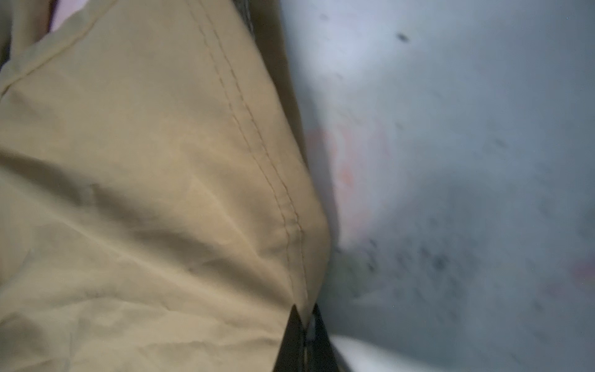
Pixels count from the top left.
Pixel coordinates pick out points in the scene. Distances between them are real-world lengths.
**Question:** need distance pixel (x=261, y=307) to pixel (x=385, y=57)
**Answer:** I'd say 4.1 in.

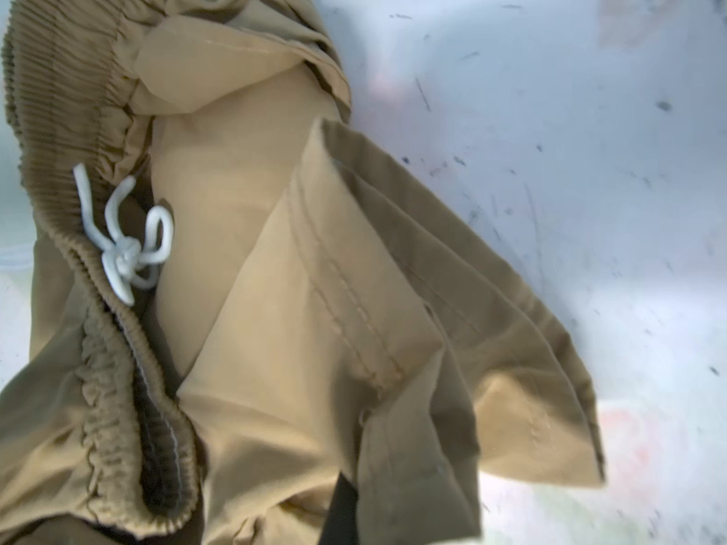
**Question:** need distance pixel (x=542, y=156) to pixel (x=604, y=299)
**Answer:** I'd say 2.6 in.

